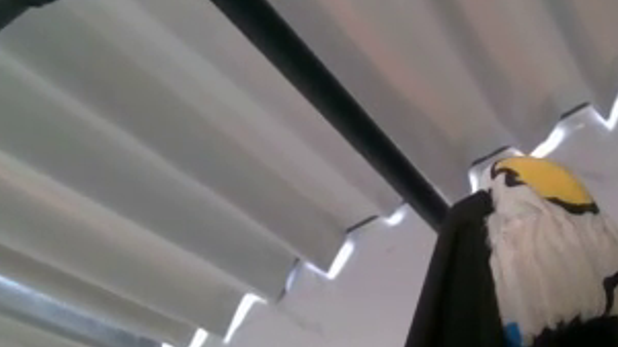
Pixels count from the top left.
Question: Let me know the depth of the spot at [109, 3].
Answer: about 1.10 metres

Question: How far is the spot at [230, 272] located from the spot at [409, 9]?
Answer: about 0.76 metres

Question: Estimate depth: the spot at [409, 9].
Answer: about 1.17 metres

